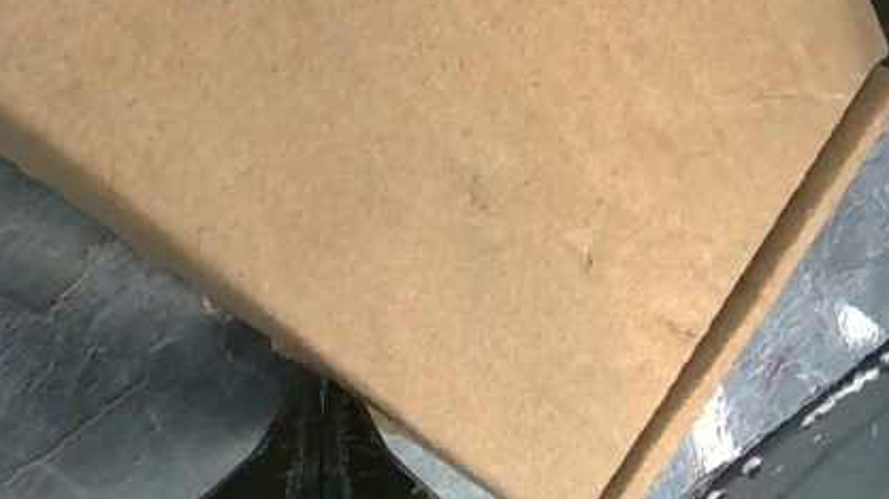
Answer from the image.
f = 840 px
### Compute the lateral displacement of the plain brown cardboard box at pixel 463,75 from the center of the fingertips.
Probably 0.016 metres right.

